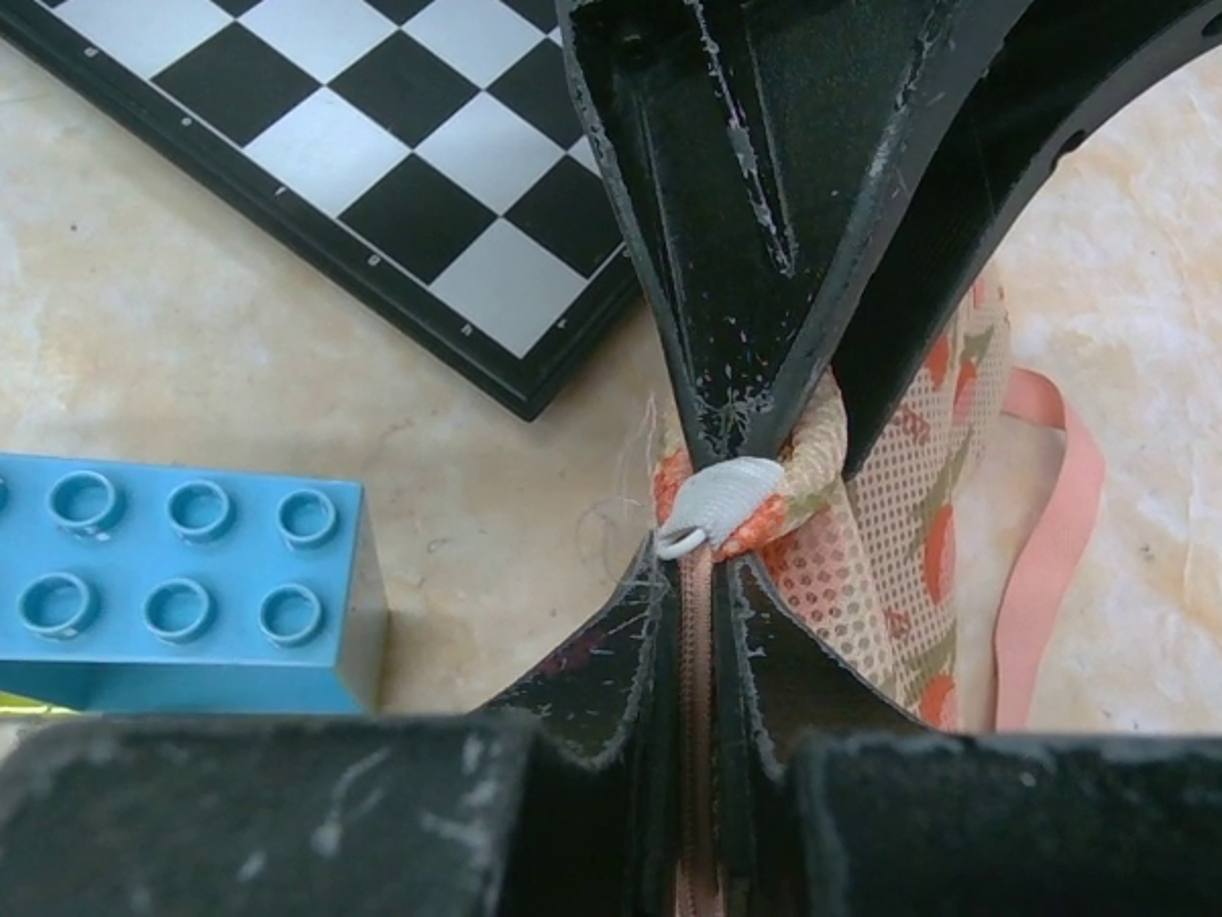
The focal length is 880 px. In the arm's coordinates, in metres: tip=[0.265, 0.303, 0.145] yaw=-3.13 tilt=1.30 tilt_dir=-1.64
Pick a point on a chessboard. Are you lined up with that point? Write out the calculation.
Chessboard: at (335, 70)
Spot straight below the gripper: (704, 555)
Gap right in the image ≈ -0.097 m
Gap up in the image ≈ 0.183 m
Image right, in the arm's axes = (cos(yaw), sin(yaw)) = (cos(-3.13), sin(-3.13)) = (-1.000, -0.012)
Image up, in the arm's axes = (-sin(yaw), cos(yaw)) = (0.012, -1.000)
Move = gap right × image right + gap up × image up = -0.097 × (-1.000, -0.012) + 0.183 × (0.012, -1.000) = (0.099, -0.182) m
Target = tip + move = (0.265, 0.303) + (0.099, -0.182) = (0.364, 0.121) m
Length of the move = √(0.099² + (-0.182)²) = 0.207 m
Lined up (within 0.02 m)? 0.207 ≥ 0.02, so no
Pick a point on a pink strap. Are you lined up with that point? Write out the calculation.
Pink strap: at (1041, 571)
Spot straight below the gripper: (704, 555)
Gap right in the image ≈ 0.168 m
Gap up in the image ≈ 0.044 m
Image right, in the arm's axes = (cos(yaw), sin(yaw)) = (cos(-3.13), sin(-3.13)) = (-1.000, -0.012)
Image up, in the arm's axes = (-sin(yaw), cos(yaw)) = (0.012, -1.000)
Move = gap right × image right + gap up × image up = 0.168 × (-1.000, -0.012) + 0.044 × (0.012, -1.000) = (-0.167, -0.046) m
Target = tip + move = (0.265, 0.303) + (-0.167, -0.046) = (0.098, 0.257) m
Length of the move = √((-0.167)² + (-0.046)²) = 0.173 m
Lined up (within 0.02 m)? 0.173 ≥ 0.02, so no
